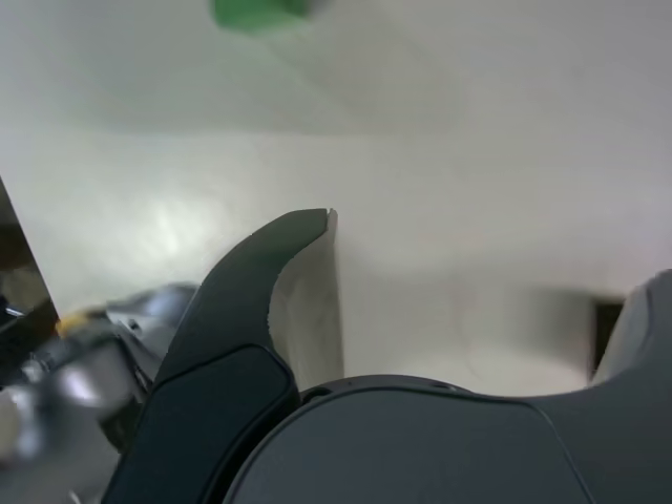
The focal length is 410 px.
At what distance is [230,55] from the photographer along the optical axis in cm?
26.4

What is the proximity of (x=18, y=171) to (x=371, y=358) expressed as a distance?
34.5 cm

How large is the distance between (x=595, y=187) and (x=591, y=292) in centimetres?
6.5

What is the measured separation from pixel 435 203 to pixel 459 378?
0.132m

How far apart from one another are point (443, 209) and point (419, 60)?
0.291 ft

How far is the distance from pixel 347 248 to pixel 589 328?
163 mm

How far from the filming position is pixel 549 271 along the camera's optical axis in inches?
9.89

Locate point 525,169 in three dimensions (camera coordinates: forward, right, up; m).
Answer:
(0.235, 0.111, 0.048)

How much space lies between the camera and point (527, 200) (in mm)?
241

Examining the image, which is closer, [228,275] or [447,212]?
[228,275]

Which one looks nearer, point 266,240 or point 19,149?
point 266,240

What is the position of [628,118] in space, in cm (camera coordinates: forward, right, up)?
(21.2, 15.4, 7.0)

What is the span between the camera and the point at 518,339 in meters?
0.273

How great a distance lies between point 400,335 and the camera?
11.78 inches

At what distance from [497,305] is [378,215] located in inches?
3.85

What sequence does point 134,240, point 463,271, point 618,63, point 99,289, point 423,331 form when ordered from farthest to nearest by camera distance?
point 99,289 → point 134,240 → point 423,331 → point 463,271 → point 618,63

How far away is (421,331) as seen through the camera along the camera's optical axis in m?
0.293

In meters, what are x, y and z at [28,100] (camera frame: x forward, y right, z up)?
(0.326, -0.244, 0.122)

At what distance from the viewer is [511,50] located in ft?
0.712

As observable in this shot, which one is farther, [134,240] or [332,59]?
[134,240]

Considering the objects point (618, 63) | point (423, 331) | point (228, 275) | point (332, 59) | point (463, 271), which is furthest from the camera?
point (423, 331)

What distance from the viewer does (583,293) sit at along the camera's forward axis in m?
0.250

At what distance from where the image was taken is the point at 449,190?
9.95 inches
